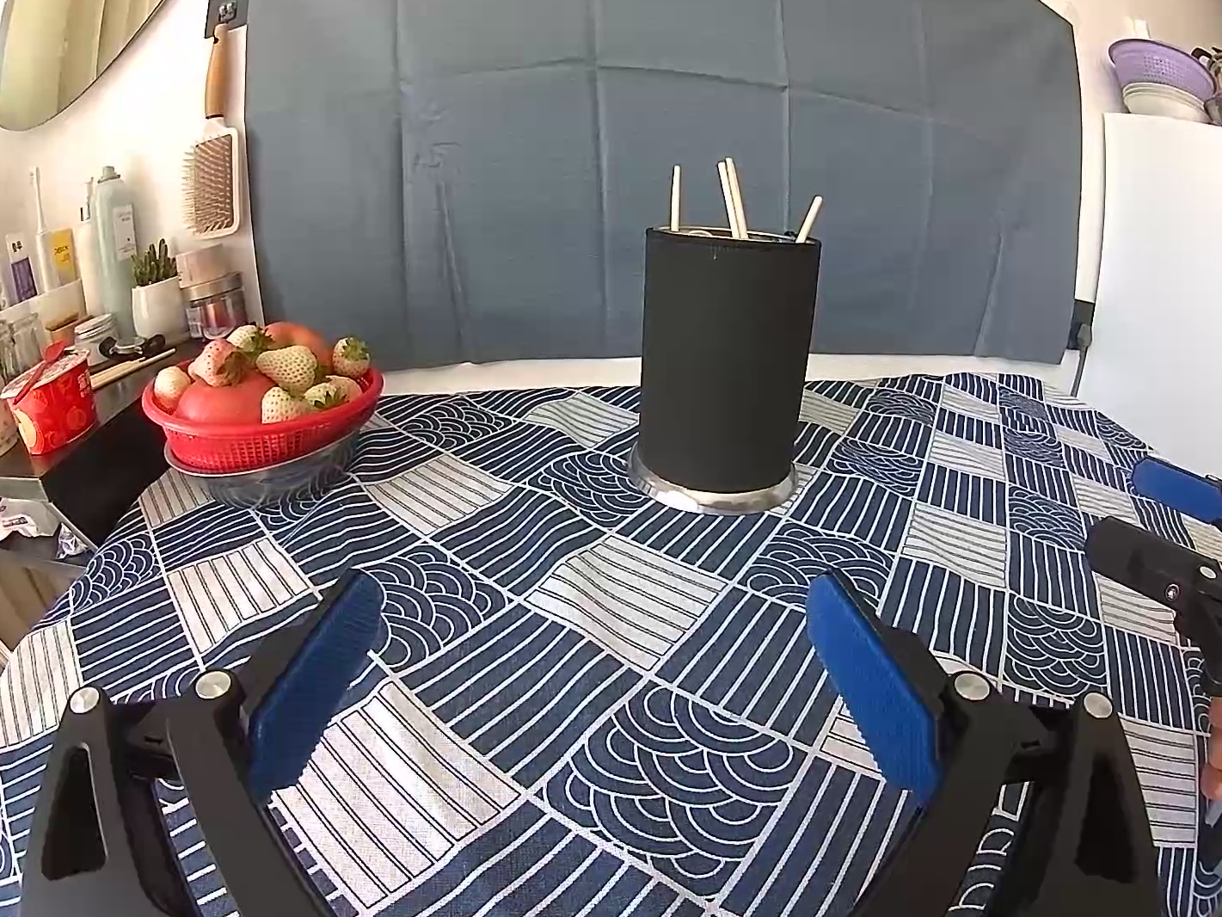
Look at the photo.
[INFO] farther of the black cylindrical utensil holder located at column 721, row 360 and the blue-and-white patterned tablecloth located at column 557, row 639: the black cylindrical utensil holder
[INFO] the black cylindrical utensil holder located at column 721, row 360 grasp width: 3.9 inches
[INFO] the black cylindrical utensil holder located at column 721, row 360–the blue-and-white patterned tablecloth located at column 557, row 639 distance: 6.6 inches
